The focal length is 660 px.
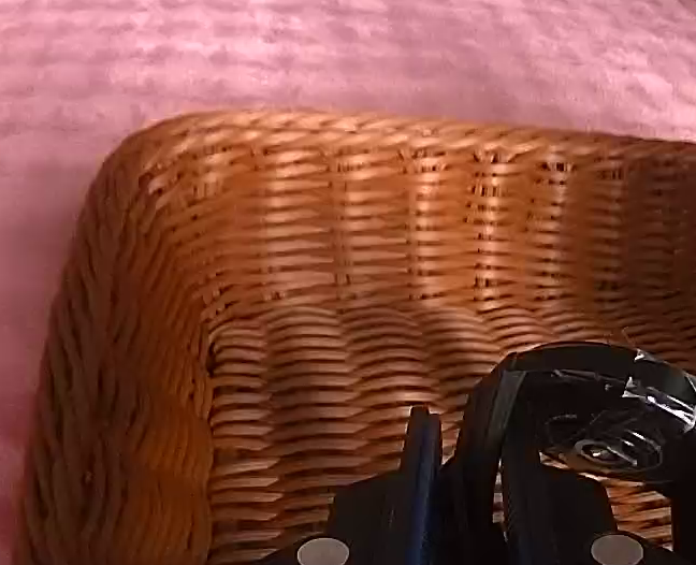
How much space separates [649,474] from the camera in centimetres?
13.2

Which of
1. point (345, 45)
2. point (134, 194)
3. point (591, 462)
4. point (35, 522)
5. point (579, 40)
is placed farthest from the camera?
point (579, 40)

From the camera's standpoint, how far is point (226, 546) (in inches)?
6.17

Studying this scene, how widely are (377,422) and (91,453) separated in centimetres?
8.7

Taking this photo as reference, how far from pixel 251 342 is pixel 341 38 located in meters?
0.222

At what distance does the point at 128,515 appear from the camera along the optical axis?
0.432 feet

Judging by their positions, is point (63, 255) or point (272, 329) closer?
point (272, 329)

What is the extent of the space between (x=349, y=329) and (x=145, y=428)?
0.082m

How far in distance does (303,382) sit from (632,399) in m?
0.102

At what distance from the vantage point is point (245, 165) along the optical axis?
0.201 metres

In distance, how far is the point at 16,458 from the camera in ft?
0.576

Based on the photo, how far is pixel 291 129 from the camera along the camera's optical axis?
19.7cm

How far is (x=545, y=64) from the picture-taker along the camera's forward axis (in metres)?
0.367

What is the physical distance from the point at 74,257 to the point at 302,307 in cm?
8.5

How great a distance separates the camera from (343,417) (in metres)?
0.190

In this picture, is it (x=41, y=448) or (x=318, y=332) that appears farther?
(x=318, y=332)

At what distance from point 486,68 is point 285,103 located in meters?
0.123

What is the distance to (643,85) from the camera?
369 millimetres

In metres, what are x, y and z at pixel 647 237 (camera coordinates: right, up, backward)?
(0.109, 0.016, -0.225)

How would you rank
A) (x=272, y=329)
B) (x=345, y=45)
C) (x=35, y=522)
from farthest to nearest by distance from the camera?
(x=345, y=45), (x=272, y=329), (x=35, y=522)

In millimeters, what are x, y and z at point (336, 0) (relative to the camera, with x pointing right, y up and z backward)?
(-12, 179, -397)

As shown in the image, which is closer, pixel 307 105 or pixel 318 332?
pixel 318 332

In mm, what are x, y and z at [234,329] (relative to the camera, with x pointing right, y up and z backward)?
(-36, -15, -207)
